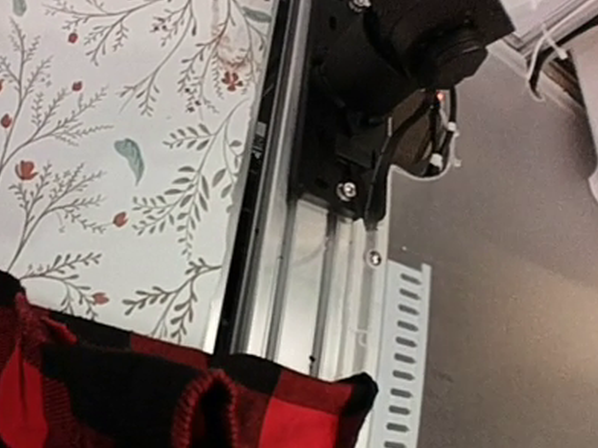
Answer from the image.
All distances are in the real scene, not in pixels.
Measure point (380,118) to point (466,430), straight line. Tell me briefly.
About 22.2 cm.

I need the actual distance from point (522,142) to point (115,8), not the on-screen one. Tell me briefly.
Somewhere around 38.8 cm.

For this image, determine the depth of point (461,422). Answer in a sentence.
The depth is 33.0 cm.

